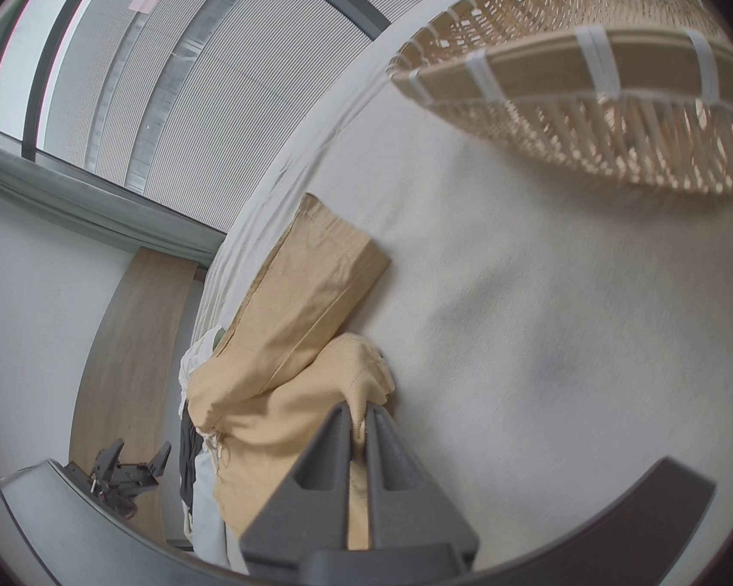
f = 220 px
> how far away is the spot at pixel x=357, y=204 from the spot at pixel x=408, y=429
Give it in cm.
about 20.5cm
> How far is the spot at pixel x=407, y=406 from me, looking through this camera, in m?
about 0.121m
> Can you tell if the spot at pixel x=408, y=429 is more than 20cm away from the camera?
no
